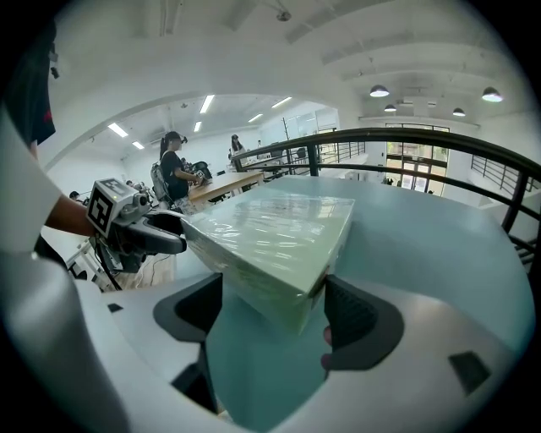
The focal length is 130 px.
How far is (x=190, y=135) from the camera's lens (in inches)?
199.92

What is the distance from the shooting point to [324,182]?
25.73 inches

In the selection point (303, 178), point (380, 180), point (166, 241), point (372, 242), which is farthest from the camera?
point (380, 180)

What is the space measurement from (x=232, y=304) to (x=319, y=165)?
105.7 cm

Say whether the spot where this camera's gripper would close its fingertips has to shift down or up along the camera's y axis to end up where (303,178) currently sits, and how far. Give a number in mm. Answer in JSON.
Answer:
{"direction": "up", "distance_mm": 274}

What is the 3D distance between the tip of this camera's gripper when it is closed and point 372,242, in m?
0.269

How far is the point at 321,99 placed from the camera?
299.0cm

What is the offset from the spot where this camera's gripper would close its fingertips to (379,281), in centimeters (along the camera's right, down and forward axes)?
(19.0, 6.1, 5.0)

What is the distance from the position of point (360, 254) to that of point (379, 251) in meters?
0.045

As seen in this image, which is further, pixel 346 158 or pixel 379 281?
pixel 346 158

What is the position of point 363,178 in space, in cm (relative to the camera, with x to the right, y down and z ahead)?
(588.9, -217.3, 674.8)

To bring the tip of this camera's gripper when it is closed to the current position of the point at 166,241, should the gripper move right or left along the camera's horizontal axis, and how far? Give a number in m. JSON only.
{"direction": "left", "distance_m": 0.138}

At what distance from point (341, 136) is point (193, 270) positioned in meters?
0.999

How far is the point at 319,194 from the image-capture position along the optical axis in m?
0.521

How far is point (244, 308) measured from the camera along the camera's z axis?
0.182 metres

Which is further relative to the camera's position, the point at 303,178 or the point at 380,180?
the point at 380,180

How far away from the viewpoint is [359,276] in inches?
7.00

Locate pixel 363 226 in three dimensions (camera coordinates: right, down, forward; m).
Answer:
(0.247, 0.035, 0.288)

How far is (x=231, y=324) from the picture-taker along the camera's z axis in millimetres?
158

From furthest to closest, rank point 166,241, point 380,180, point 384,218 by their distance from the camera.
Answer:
point 380,180 > point 384,218 > point 166,241

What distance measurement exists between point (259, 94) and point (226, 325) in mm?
3300

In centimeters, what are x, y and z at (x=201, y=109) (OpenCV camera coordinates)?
(-209.2, -318.2, 299.9)

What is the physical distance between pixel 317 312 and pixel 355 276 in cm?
8.9

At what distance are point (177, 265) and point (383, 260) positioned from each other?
0.491 m

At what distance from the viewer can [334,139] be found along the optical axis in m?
0.741

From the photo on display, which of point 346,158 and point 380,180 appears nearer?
point 346,158

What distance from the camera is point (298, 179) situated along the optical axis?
0.799m
